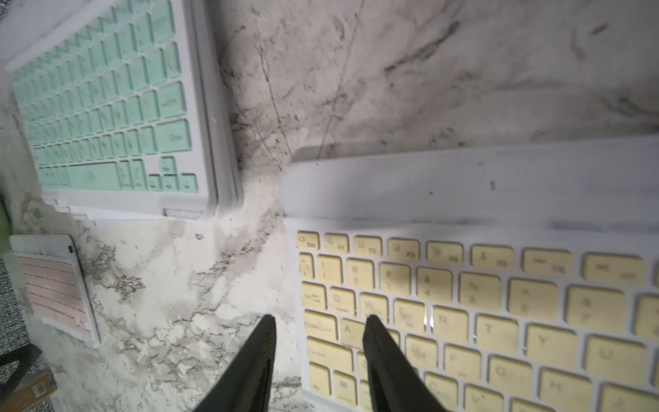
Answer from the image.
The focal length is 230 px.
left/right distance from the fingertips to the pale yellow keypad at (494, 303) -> Right: 7.4 cm
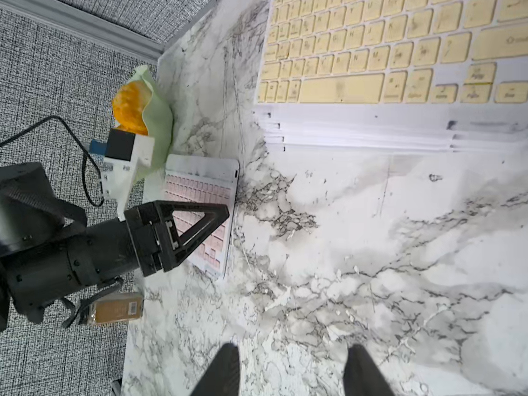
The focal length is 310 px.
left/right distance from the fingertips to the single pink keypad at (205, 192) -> Left: 13.3 cm
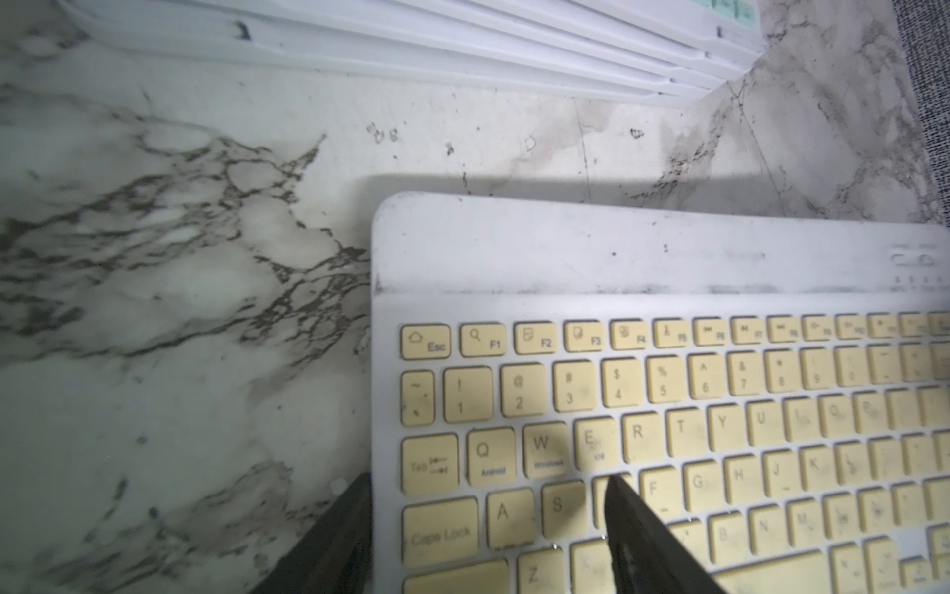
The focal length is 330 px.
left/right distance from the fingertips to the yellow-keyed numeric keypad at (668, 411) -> Right: 5.7 cm
